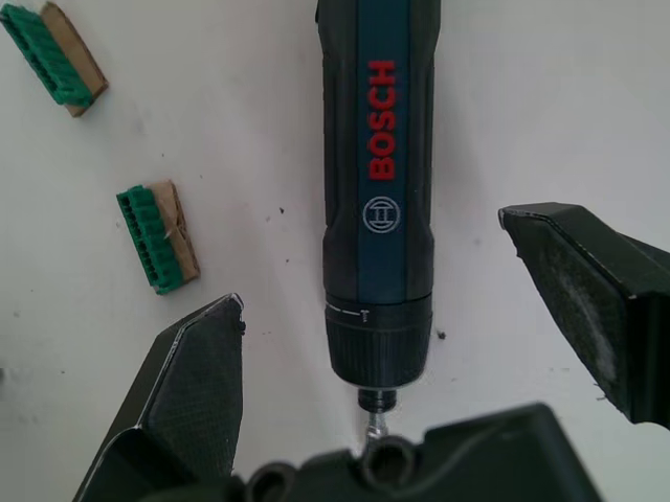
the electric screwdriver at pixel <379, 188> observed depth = 11.9 cm
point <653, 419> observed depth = 6.5 cm
